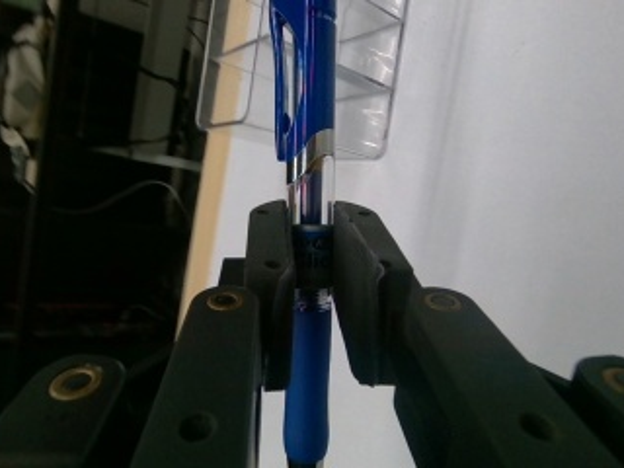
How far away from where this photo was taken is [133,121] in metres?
1.230

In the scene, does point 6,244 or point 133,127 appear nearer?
point 6,244

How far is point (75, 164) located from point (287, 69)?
1.414 meters

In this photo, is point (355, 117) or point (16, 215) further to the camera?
point (16, 215)

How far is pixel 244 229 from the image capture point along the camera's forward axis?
1.275 ft

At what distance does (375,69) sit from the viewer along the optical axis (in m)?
0.280

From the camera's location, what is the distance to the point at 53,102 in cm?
79.5

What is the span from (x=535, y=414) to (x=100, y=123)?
53.55 inches

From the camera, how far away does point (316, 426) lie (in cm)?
10.8

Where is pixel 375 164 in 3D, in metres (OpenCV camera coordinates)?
(0.040, -0.044, 0.274)

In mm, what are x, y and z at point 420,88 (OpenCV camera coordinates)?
(63, -85, 253)

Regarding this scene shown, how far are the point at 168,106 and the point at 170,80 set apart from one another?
0.261 feet

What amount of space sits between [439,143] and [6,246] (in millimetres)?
1245

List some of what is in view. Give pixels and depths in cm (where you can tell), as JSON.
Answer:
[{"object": "blue pen", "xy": [305, 176], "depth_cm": 9.3}, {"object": "clear plastic organizer", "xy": [342, 71]}]

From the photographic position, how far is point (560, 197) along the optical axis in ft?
0.630

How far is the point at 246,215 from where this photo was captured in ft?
1.276

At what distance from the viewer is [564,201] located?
0.190 m
